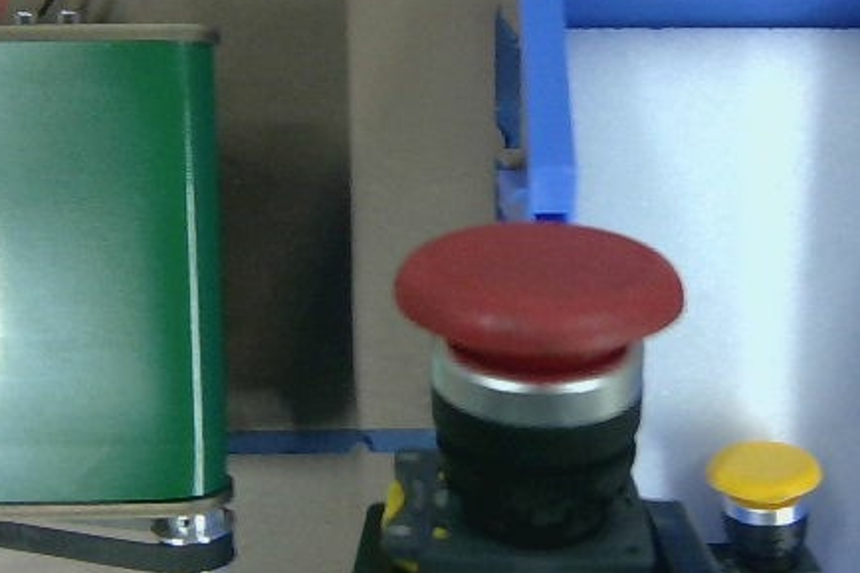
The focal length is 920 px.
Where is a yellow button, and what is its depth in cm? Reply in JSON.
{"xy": [765, 474], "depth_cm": 32.3}
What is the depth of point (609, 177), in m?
0.334
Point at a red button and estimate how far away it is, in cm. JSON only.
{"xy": [534, 300], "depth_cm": 12.7}
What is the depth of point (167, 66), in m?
0.292
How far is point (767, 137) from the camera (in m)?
0.333
